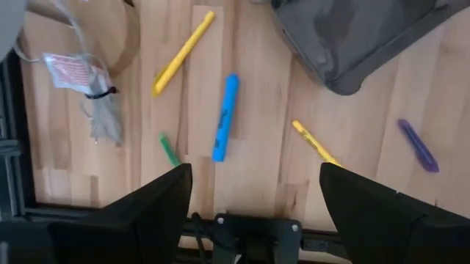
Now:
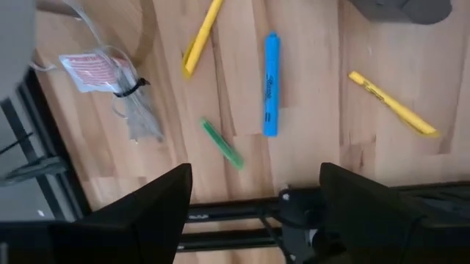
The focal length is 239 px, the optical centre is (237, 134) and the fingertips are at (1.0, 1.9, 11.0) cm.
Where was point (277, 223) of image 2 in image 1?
[210, 244]
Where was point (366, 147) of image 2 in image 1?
[300, 188]
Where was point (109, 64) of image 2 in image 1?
[86, 69]
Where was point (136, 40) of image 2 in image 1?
[117, 55]
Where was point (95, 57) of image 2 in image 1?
[75, 61]
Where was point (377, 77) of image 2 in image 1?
[314, 129]
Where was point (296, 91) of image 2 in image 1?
[246, 127]
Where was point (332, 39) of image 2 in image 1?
[282, 90]
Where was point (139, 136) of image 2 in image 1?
[99, 137]
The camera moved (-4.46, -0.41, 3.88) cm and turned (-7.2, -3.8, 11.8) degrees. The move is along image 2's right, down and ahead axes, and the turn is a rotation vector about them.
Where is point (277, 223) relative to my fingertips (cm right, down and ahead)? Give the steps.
Match in image 1: (210, 244)
Lens distortion: small
Corrected for the turn = (210, 244) rotated by (7.2, 3.8, -11.8) degrees = (246, 211)
Parallax in x = 246 - 277 = -31 px
Pixels from centre = 246 - 237 = 9 px
Depth = (focal length · move right - pixels from centre · move ahead) / parallax = (239 · (-4.46) - 9 · 3.88) / (-31) = (-1065.94 - 34.92) / (-31) = -1100.86 / (-31) = 35.5 cm
Right of the camera = (x - centre x) · depth / focal length = (277 - 237) · 35.5 / 239 = 5.9 cm
Down from the camera = (y - centre y) · depth / focal length = (223 - 134) · 35.5 / 239 = 13.2 cm
From the fingertips = (right, down, depth) - fingertips = (5.9, 13.2, 35.5) - (1.0, 1.9, 11.0) = (4.9, 11.3, 24.5) cm
Would closing now pinch that exact spot? no
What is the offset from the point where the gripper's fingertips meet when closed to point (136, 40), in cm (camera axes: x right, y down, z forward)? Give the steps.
Match in image 1: (117, 55)
Lens distortion: small, but the parallax is too slight for a reliable depth
Depth by eye ≈ 26.1 cm
Right of the camera ≈ -11.1 cm
Down from the camera ≈ -10.4 cm
From the fingertips = (right, down, depth) - fingertips = (-11.1, -10.4, 26.1) - (1.0, 1.9, 11.0) = (-12.1, -12.3, 15.1) cm
Would closing now pinch that exact spot? no
